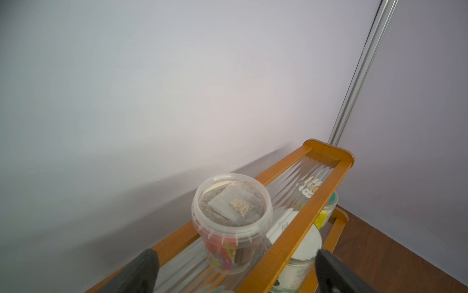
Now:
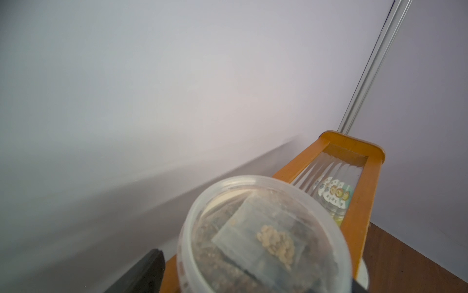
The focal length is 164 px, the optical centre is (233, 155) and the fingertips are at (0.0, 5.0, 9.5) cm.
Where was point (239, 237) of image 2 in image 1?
[222, 203]
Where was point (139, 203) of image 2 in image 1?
[160, 196]
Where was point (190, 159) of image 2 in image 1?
[196, 164]
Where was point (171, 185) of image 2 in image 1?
[182, 184]
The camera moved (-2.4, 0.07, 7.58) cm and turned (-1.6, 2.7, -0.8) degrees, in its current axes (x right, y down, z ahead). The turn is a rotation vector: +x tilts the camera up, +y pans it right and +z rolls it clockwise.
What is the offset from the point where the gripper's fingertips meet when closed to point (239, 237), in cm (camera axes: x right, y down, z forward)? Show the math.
In image 1: (222, 203)
Lens distortion: small
Without the rotation = (222, 203) rotated by (1.6, -2.7, 0.8) degrees = (214, 198)
Shift in y = 198 − 237 = -39 px
Pixels from centre = 198 − 155 = 43 px
Depth = (focal length × move down − pixels from centre × move ahead) / shift = (164 × 0.07 − 43 × 7.58) / (-39) = (11.48 − 325.94) / (-39) = -314.46 / (-39) = 8.1 cm
Right of the camera ≈ 0.3 cm
Down from the camera ≈ 3.7 cm
From the fingertips = (right, down, depth) − fingertips = (0.3, 3.7, 8.1) − (0.0, 5.0, 9.5) = (0.3, -1.3, -1.4) cm
Between the fingers? no
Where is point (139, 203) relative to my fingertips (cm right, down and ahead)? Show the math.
In image 1: (160, 196)
Lens distortion: small, but non-square pixels can throw off triangulation
Estimated depth ≈ 22.0 cm
Right of the camera ≈ -12.7 cm
Down from the camera ≈ 5.9 cm
From the fingertips = (right, down, depth) − fingertips = (-12.7, 5.9, 22.0) − (0.0, 5.0, 9.5) = (-12.7, 0.9, 12.5) cm
Between the fingers? no
